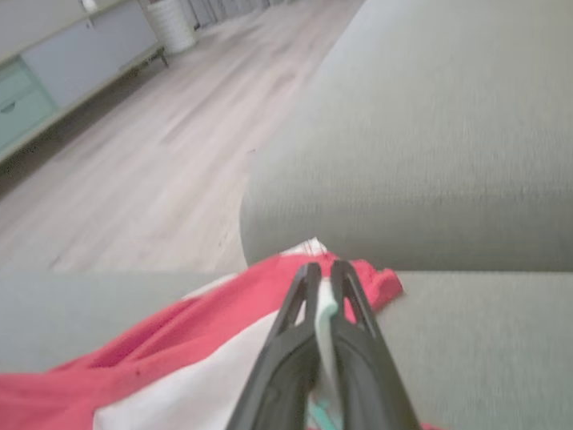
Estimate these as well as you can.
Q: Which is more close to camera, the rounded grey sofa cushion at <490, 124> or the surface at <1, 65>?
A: the rounded grey sofa cushion at <490, 124>
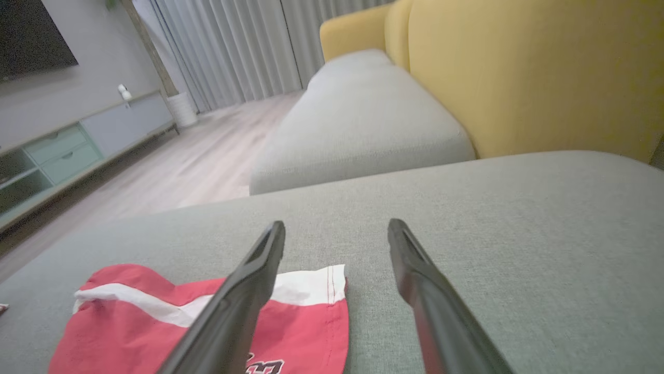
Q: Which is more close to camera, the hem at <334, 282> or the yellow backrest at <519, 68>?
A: the hem
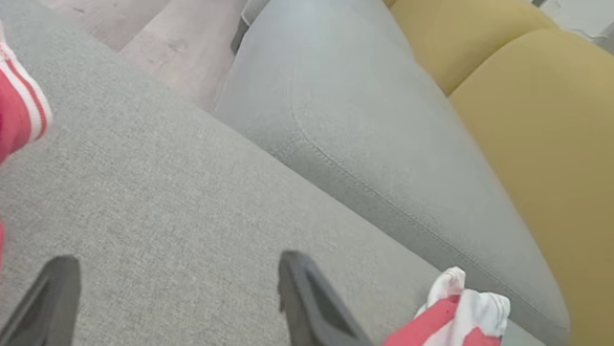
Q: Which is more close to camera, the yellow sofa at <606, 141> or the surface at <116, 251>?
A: the surface at <116, 251>
